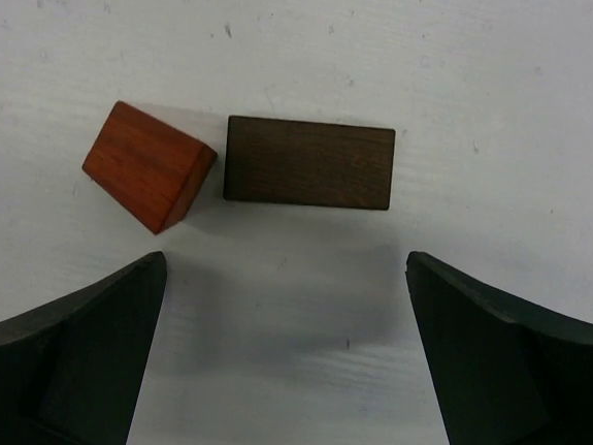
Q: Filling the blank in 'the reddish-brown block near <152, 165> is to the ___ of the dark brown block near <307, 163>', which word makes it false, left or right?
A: right
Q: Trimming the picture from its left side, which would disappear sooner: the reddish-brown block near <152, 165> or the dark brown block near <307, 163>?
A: the reddish-brown block
